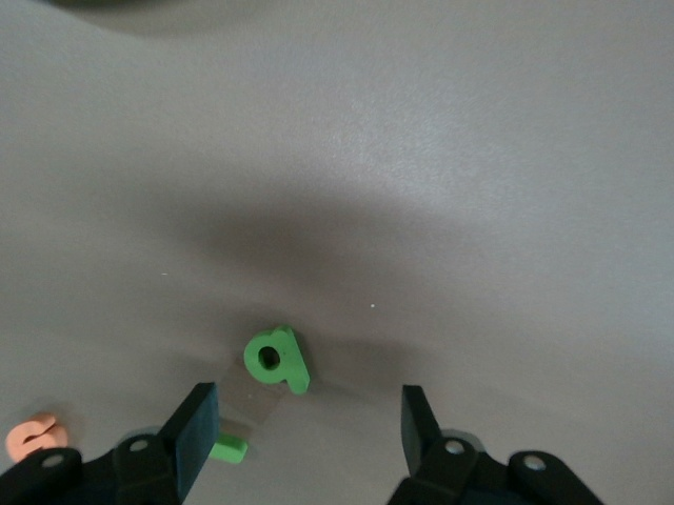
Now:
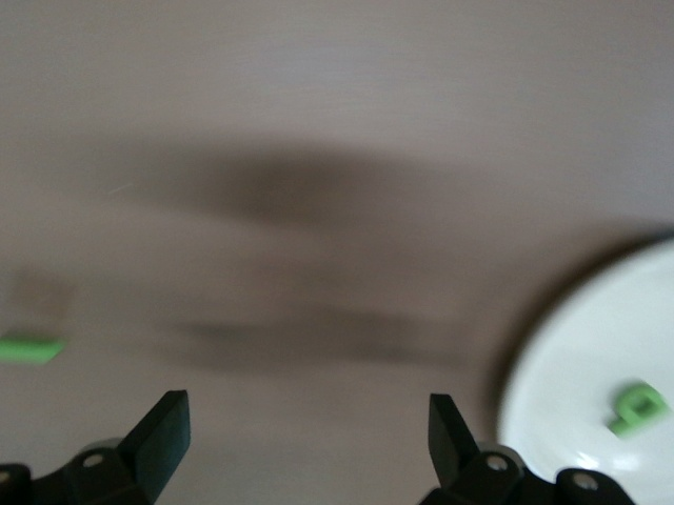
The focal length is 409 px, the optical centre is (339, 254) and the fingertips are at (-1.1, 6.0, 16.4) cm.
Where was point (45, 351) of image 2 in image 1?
[239, 451]
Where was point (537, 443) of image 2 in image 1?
out of view
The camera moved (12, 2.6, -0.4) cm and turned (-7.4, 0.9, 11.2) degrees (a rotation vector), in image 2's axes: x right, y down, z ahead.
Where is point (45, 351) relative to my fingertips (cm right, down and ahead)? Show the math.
Same point in image 1: (239, 451)
Lens distortion: small
With the camera's turn undone = (239, 451) rotated by (7.4, -0.9, -11.2) degrees = (271, 405)
Parallax in x = 271 − 45 = 226 px
Pixels from centre = 271 − 339 = -68 px
Depth = (focal length × move right − pixels from centre × move ahead) ÷ parallax = (409 × 12 − (-68) × (-0.4)) ÷ 226 = (4908 − 27.2) ÷ 226 = 4880.8 ÷ 226 = 21.6 cm
Right of the camera ≈ -15.7 cm
Down from the camera ≈ 5.2 cm
From the fingertips = (right, down, depth) − fingertips = (-15.7, 5.2, 21.6) − (-1.1, 6.0, 16.4) = (-14.6, -0.8, 5.2) cm
Would closing now pinch that exact spot? no
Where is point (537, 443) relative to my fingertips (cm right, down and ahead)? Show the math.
Same point in image 1: out of view, so can't triangulate
Depth by eye ≈ 23.2 cm
Right of the camera ≈ 11.4 cm
Down from the camera ≈ 10.9 cm
From the fingertips = (right, down, depth) − fingertips = (11.4, 10.9, 23.2) − (-1.1, 6.0, 16.4) = (12.5, 4.9, 6.8) cm
Would closing now pinch that exact spot? no
